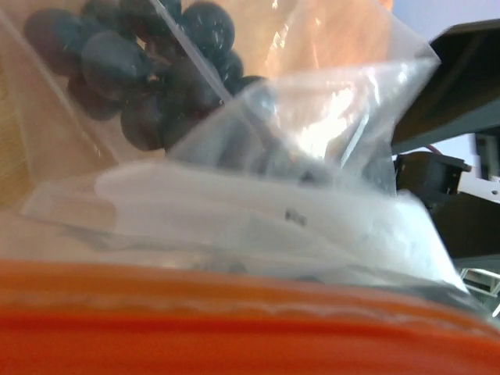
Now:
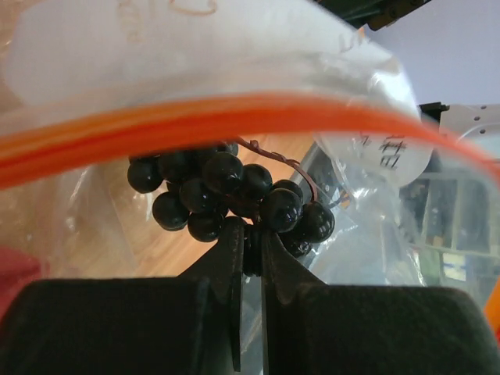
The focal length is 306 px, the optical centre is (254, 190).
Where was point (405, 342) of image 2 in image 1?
on the gripper
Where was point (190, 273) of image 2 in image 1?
on the gripper
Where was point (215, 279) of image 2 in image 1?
on the gripper
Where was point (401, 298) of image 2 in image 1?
on the gripper
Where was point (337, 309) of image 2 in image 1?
on the gripper
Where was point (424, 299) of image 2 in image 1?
on the gripper
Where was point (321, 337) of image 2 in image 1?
on the gripper
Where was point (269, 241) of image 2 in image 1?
on the gripper
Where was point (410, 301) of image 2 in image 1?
on the gripper
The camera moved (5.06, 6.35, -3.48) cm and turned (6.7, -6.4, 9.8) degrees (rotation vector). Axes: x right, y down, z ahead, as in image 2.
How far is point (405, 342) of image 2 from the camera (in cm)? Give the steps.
Same point in image 1: it moves with the camera, so can't triangulate
Depth ~ 3.0 cm
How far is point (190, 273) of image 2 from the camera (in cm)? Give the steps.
Same point in image 1: it moves with the camera, so can't triangulate
Depth ~ 8.4 cm
